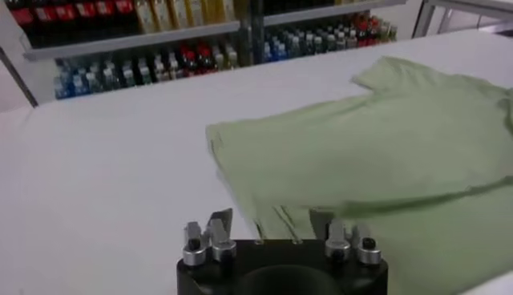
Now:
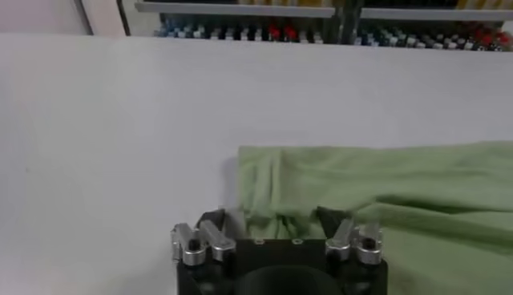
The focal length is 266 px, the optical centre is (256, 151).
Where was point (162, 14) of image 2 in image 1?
[58, 59]
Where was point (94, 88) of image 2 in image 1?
[46, 174]
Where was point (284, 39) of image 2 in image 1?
[200, 58]
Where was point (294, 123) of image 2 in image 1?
[262, 154]
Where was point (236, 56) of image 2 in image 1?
[178, 99]
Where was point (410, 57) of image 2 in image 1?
[324, 64]
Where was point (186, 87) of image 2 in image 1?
[147, 146]
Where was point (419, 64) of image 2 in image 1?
[333, 69]
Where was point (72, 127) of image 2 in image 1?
[48, 226]
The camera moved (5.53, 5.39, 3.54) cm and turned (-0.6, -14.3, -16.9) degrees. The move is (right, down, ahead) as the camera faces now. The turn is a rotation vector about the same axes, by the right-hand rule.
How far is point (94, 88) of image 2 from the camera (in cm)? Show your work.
In image 1: (46, 174)
Lens distortion: small
With the camera's turn undone = (46, 174) rotated by (0.6, 14.3, 16.9) degrees = (139, 124)
Shift in x = 139 - 94 = 45 px
Pixels from centre = 139 - 256 = -117 px
Depth = (focal length × move right - pixels from centre × move ahead) / shift = (266 × 5.53 - (-117) × 3.54) / 45 = (1470.98 - (-414.18)) / 45 = 1885.16 / 45 = 41.9 cm
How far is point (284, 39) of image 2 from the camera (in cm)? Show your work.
In image 1: (200, 58)
Lens distortion: small
With the camera's turn undone = (200, 58) rotated by (0.6, 14.3, 16.9) degrees = (296, 53)
Shift in y = 53 - 39 = 14 px
Pixels from centre = 53 - 151 = -98 px
Depth = (focal length × move down - pixels from centre × move ahead) / shift = (266 × 5.39 - (-98) × 3.54) / 14 = (1433.74 - (-346.92)) / 14 = 1780.66 / 14 = 127.2 cm
